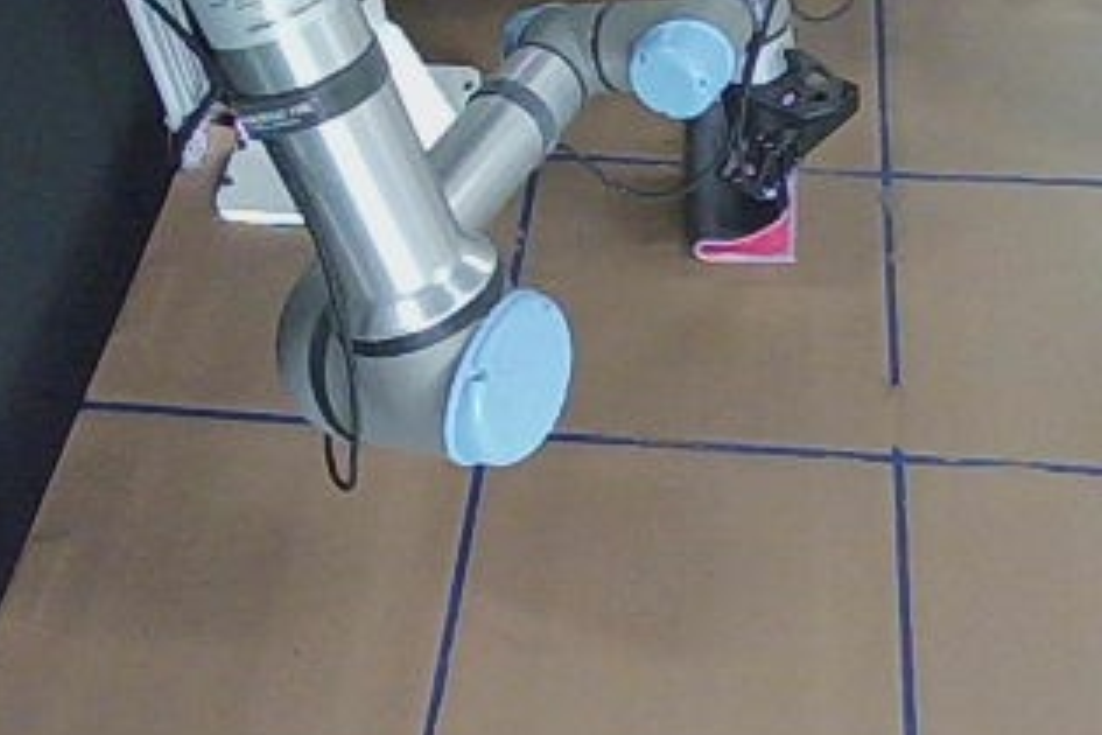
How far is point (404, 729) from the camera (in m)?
1.08
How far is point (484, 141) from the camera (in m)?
1.03
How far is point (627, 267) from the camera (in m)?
1.38
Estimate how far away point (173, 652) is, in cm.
111.7
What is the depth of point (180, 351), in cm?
130.5
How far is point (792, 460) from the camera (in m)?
1.23
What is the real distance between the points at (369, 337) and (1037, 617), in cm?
64.8
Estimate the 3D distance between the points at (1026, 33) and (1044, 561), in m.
0.78
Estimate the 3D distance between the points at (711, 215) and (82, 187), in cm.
69.6
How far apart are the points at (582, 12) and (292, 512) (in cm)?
51.9
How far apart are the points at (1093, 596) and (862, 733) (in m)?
0.25
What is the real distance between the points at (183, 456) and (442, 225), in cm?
56.7
